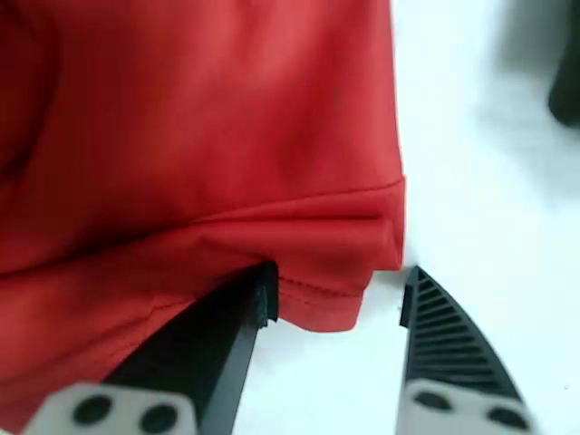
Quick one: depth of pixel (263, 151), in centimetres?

10

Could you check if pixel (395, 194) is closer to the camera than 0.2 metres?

yep

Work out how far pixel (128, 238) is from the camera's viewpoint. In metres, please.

0.11

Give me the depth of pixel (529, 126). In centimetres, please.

9

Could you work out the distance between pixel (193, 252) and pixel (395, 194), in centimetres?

6

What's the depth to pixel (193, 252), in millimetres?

111

